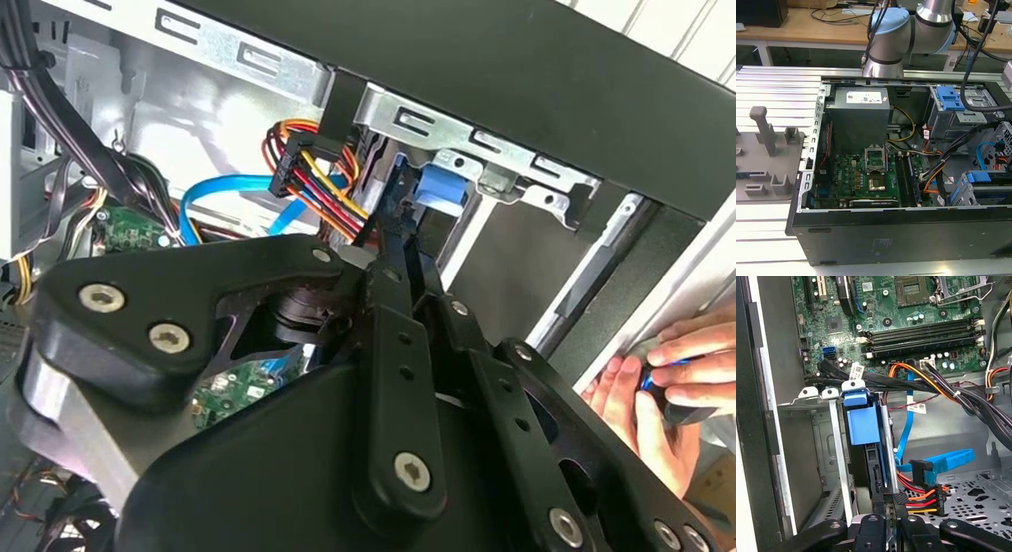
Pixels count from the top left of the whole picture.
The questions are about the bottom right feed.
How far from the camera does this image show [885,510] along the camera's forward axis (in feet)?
0.417

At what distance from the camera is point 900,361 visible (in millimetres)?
299

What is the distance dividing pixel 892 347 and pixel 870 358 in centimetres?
3.2

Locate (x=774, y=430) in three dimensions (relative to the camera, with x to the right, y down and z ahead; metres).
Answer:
(-0.070, 0.012, 0.159)

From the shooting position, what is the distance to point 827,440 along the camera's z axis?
323mm

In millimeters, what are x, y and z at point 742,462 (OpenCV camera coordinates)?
(-90, 33, 154)

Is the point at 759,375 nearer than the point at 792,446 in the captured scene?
Yes

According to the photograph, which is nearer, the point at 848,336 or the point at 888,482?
the point at 888,482

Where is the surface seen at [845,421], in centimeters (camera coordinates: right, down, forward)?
(-2.1, 0.6, 16.8)

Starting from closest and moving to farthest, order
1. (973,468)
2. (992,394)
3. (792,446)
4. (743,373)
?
(743,373)
(792,446)
(992,394)
(973,468)

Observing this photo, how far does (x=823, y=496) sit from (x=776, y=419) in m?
0.172

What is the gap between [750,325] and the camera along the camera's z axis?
0.513 ft

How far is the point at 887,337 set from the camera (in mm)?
299

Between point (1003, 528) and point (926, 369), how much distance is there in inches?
7.02

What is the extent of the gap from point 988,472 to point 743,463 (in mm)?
303

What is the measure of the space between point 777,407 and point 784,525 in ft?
0.275

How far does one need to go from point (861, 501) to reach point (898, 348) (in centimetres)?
19.2

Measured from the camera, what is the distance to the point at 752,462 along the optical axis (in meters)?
0.154

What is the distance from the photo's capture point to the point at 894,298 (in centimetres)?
30.5

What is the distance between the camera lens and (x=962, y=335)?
29.6cm

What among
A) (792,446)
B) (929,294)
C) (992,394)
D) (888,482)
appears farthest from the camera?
(929,294)

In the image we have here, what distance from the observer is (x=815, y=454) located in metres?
0.313

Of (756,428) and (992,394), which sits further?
(992,394)
